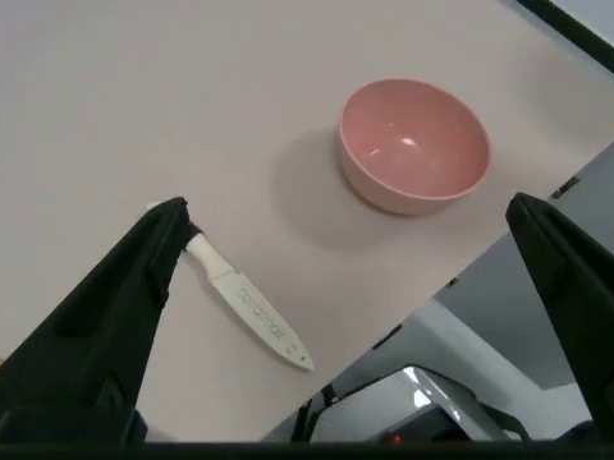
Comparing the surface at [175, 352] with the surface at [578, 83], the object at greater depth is the surface at [578, 83].
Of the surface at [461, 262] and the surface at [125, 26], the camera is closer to the surface at [461, 262].
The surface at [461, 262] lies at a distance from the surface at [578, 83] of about 14.9 inches.
